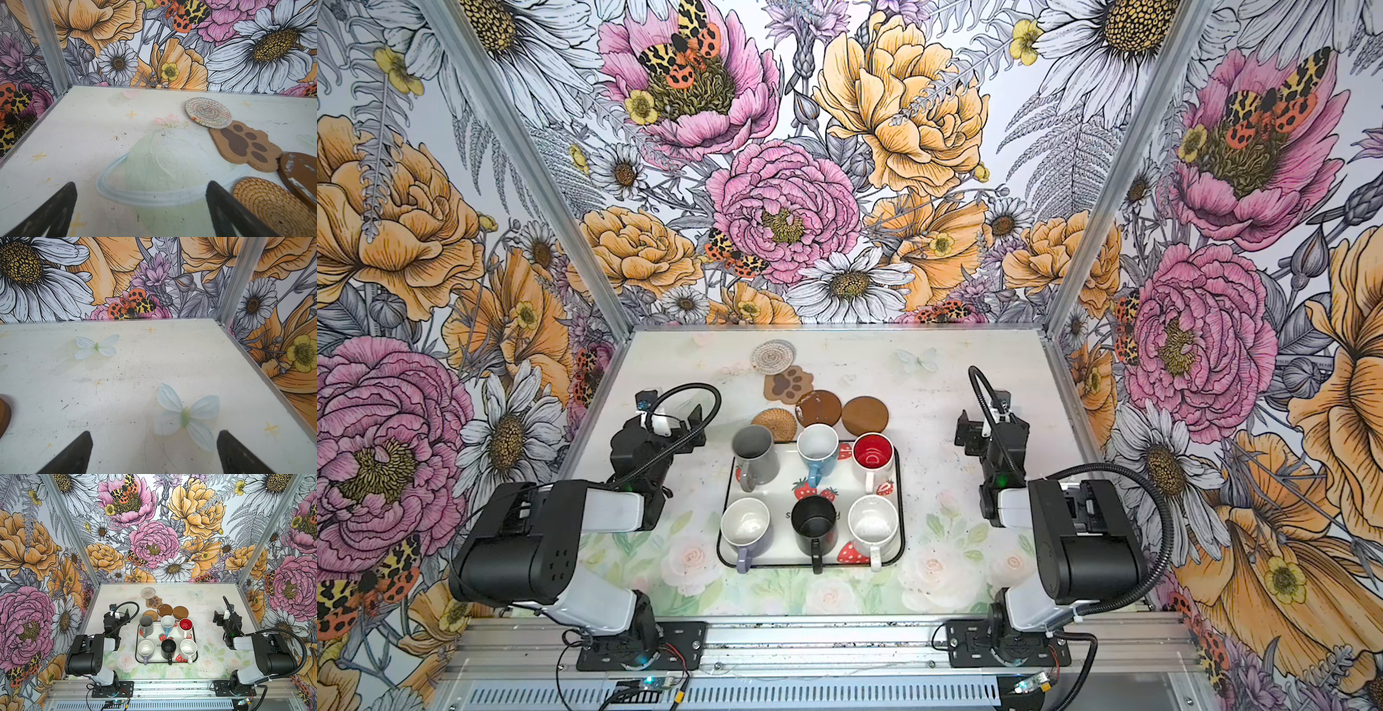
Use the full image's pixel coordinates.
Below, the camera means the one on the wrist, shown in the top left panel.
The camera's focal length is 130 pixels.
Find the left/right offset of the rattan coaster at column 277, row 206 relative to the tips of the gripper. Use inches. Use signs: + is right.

+7.5

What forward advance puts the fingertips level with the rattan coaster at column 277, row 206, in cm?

4.8

